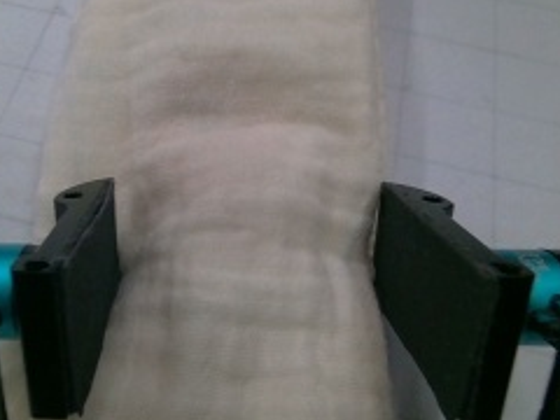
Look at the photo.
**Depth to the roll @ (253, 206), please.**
86 millimeters.

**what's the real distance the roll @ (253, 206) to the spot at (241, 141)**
14 millimeters.

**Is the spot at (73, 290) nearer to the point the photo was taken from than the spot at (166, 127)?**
Yep.

